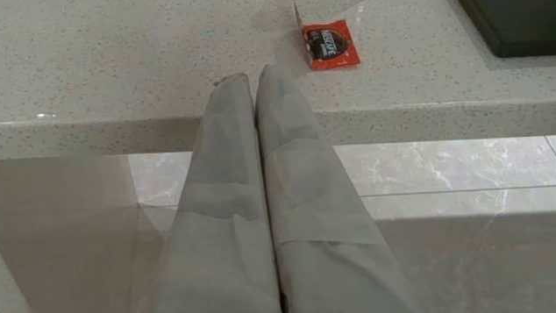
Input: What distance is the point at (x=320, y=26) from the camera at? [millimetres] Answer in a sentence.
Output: From the viewpoint of this photo, the point at (x=320, y=26) is 515 mm away.
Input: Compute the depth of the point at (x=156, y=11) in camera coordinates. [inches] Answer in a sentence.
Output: The estimated depth of the point at (x=156, y=11) from the camera is 20.7 in.
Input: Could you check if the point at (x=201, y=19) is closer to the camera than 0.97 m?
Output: yep
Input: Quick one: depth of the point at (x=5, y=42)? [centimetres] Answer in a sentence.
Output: The point at (x=5, y=42) lies at roughly 47.6 cm from the camera.
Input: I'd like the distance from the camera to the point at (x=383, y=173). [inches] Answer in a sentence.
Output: From where the picture was taken, the point at (x=383, y=173) is about 60.9 in away.
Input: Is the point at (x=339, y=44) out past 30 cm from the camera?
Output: yep
